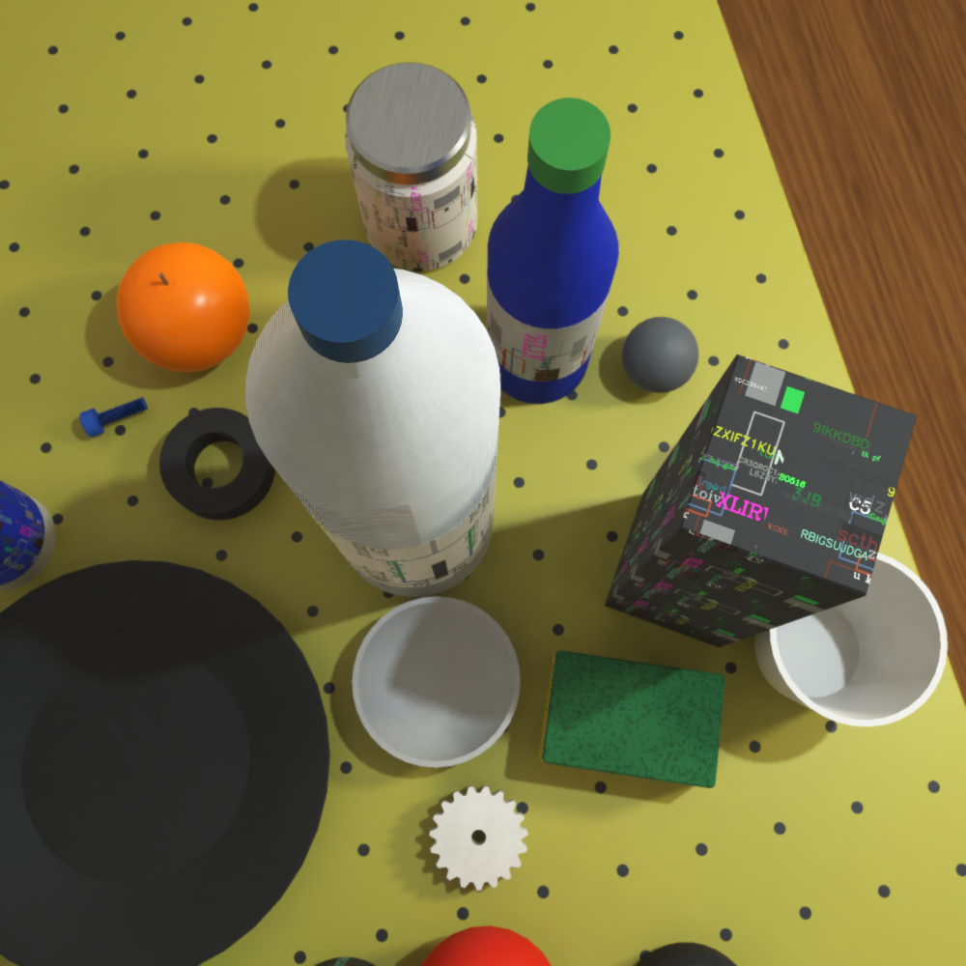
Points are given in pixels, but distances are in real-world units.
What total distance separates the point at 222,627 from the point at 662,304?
31.2 centimetres

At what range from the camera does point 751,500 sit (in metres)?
0.355

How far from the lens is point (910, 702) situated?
0.486m

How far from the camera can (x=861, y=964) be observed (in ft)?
1.734

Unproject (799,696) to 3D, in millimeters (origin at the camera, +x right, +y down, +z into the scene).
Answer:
(148, 100, 484)

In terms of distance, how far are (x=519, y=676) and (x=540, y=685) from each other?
3.0cm

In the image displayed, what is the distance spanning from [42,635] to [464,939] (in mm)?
272

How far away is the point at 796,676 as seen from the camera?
558 millimetres

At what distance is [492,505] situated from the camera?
49.3 cm

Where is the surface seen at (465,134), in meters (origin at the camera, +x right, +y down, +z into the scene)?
(-0.009, -0.173, 0.514)

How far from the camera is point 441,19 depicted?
25.91 inches

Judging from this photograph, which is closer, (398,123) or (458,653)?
(398,123)

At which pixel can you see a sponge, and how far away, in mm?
[633, 719], 519 mm

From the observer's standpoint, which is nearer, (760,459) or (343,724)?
(760,459)

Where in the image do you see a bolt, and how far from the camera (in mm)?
(118, 412), 586 mm

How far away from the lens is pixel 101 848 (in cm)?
53.8

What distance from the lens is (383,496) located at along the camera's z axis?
34.1cm

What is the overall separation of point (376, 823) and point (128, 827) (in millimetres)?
129

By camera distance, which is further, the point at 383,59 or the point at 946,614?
the point at 946,614
